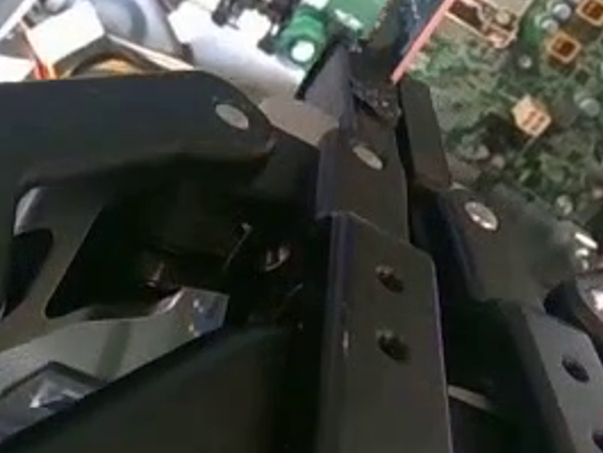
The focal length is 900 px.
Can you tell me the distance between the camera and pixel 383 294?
0.090 meters

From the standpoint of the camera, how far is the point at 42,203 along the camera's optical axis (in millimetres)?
88

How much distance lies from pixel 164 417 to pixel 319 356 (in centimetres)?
1.4

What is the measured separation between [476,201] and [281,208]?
33 mm

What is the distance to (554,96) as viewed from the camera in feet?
1.167

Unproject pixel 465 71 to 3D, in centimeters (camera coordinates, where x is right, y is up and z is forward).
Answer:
(6.5, 6.2, 35.2)

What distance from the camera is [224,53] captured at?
1.186ft

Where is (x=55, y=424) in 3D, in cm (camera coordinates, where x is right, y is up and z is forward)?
(-1.8, -1.5, 7.0)

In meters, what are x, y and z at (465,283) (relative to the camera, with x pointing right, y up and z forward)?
(0.020, -0.007, 0.109)

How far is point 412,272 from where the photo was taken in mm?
97

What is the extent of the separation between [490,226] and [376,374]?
52 millimetres

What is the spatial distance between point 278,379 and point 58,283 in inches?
1.26

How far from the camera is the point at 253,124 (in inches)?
4.58

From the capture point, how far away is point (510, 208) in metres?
0.391

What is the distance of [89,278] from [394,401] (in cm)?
4.3

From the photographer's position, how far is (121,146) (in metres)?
0.096

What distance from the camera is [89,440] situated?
6.9cm
